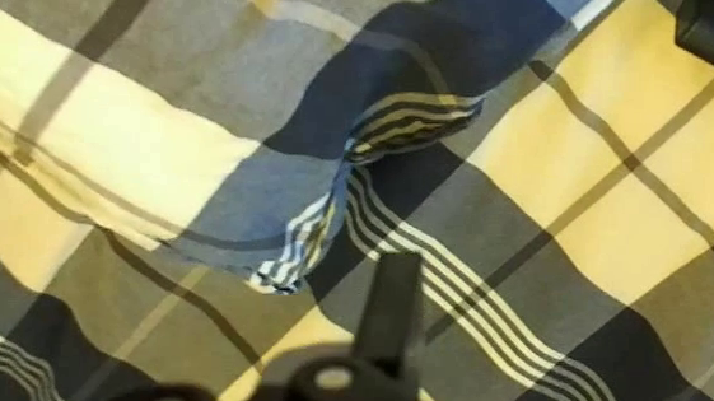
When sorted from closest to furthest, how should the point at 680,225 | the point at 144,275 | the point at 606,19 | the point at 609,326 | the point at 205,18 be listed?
the point at 205,18, the point at 606,19, the point at 680,225, the point at 609,326, the point at 144,275

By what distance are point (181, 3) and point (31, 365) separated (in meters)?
0.512

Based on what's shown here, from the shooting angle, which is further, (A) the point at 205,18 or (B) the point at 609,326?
(B) the point at 609,326

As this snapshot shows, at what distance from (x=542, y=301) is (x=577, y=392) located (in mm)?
81

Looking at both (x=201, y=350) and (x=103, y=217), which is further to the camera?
(x=201, y=350)

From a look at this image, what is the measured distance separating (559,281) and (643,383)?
0.101 m

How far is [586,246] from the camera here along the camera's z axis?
1.967ft

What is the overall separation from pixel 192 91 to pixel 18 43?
6.6cm

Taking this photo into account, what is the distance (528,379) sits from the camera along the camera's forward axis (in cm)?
66.4

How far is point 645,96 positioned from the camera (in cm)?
53.8

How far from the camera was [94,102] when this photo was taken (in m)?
0.399

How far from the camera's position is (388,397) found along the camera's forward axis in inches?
4.42

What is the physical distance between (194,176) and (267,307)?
0.278 m

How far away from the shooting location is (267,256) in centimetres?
49.4

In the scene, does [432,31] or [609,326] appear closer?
[432,31]

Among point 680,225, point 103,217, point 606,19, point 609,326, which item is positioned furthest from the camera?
point 609,326

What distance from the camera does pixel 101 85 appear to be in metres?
0.391

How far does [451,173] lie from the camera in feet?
1.968

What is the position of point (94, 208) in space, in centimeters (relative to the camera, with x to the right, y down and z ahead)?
(-12.0, 0.3, 46.0)

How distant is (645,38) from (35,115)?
0.324 meters

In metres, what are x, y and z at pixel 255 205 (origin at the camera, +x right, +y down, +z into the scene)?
(-0.047, 0.002, 0.454)

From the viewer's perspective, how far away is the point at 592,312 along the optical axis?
24.52 inches

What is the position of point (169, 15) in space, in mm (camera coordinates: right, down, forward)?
(-68, -69, 361)
